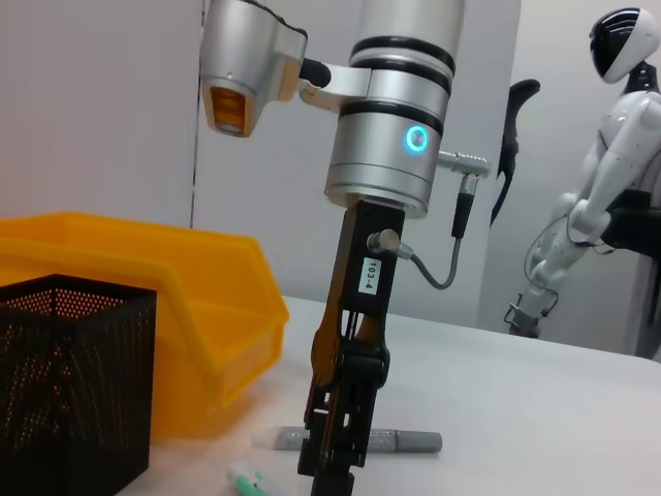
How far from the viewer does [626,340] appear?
2.079 m

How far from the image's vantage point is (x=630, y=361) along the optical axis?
69.4cm

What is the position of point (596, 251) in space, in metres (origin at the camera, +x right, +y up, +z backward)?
(1.014, -0.001, -2.357)

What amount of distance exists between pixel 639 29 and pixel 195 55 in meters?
1.505

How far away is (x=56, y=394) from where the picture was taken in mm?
309

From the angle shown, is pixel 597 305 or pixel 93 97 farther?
pixel 597 305

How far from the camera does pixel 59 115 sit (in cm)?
84.6

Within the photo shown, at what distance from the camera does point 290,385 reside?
533mm

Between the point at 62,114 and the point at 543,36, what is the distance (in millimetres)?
1976

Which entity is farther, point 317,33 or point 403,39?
point 317,33

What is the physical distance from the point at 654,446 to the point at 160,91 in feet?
2.184

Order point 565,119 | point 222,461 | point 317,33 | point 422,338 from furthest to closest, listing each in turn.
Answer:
point 565,119, point 317,33, point 422,338, point 222,461

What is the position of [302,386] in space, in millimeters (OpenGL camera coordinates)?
(-18, -115, -533)

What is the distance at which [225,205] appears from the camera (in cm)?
86.2

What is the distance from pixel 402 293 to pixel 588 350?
23.6 centimetres

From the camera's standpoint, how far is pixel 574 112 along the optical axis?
2.357 metres

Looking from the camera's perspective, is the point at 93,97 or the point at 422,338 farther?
the point at 93,97

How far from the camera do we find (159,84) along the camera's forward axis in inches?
31.87

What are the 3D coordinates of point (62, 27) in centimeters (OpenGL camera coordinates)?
(-33.6, 28.9, -81.9)

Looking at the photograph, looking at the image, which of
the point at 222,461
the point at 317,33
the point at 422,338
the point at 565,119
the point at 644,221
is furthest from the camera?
the point at 565,119

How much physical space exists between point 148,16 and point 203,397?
576mm

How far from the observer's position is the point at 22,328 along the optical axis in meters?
0.310

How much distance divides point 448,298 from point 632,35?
1.395m
